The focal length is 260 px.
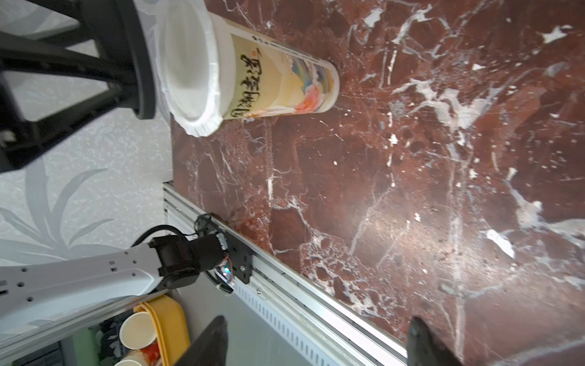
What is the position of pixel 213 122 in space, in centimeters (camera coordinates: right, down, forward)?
(-6.0, -4.4, 21.1)

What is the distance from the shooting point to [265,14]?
38.9 cm

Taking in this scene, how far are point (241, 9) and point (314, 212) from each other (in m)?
0.324

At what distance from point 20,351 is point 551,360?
0.943 metres

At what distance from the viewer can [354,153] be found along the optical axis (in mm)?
314

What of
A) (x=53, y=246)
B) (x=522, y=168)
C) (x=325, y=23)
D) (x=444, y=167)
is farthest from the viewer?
(x=53, y=246)

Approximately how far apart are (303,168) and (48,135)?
0.270m

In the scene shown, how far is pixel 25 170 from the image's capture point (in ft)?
1.937

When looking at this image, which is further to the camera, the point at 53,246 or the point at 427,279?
the point at 53,246

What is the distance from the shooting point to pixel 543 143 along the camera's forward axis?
0.619ft

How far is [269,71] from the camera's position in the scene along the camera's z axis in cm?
23.1

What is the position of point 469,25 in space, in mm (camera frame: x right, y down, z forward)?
(155, -127, 212)

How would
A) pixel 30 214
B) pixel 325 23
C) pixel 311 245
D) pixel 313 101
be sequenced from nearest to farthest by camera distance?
pixel 313 101
pixel 325 23
pixel 311 245
pixel 30 214

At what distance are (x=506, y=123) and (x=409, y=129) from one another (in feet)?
0.269

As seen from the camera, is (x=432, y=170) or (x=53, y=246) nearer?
(x=432, y=170)

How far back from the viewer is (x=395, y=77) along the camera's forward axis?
265 millimetres

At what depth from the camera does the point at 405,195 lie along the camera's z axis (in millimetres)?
276

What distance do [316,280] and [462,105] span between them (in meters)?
0.289

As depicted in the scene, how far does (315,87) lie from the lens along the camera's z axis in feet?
0.926

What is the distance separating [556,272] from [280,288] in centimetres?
36.9

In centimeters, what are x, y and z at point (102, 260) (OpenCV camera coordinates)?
(-27.0, 10.3, 40.5)

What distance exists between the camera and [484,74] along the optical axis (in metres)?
0.210

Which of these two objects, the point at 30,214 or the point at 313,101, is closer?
the point at 313,101
